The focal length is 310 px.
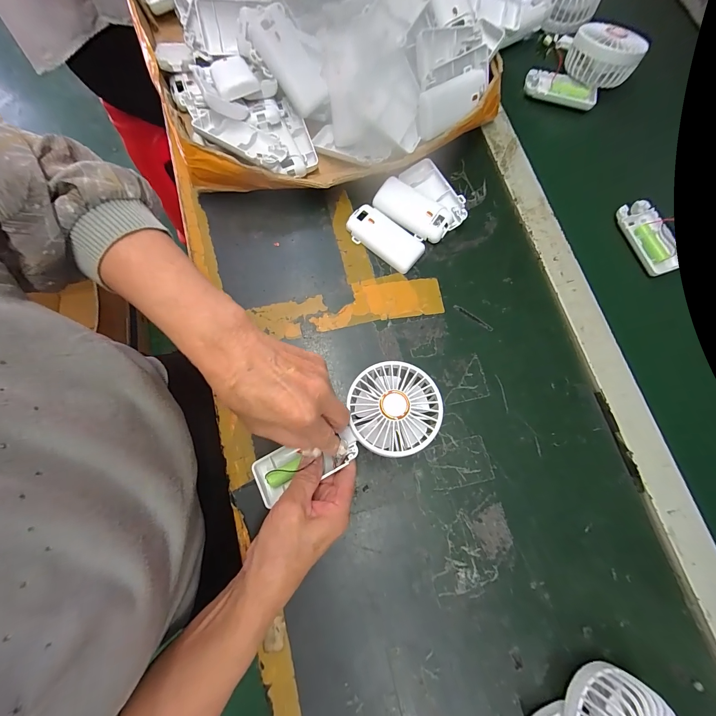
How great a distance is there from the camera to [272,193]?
0.381 metres

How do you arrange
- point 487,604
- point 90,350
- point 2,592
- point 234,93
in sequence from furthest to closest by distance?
point 234,93 → point 487,604 → point 90,350 → point 2,592

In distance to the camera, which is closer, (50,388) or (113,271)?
(50,388)

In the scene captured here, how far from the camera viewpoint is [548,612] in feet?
0.964

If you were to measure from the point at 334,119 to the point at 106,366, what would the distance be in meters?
0.373

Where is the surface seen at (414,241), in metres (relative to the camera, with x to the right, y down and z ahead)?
(0.067, -0.140, 0.375)

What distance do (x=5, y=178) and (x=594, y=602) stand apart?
0.561 m

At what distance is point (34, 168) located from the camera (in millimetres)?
201

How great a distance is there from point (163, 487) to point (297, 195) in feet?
1.114

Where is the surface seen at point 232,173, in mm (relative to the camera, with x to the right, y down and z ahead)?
(-135, -198, 337)

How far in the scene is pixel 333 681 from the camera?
27.4cm

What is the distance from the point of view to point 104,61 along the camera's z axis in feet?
2.029

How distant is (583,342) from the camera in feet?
1.146

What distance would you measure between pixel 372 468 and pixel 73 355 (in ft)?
0.850

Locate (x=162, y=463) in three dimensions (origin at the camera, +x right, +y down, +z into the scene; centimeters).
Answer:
(-15.4, 8.3, 24.7)

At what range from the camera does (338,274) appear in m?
0.366

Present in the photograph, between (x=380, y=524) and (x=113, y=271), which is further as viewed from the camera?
(x=380, y=524)

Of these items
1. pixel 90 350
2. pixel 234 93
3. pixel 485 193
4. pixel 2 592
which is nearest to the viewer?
pixel 2 592

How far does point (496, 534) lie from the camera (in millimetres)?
310

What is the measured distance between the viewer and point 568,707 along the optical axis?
25.8 cm

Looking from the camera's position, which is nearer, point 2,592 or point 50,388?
point 2,592

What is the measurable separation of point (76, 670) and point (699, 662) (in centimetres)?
49.5

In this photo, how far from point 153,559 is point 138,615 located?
31mm
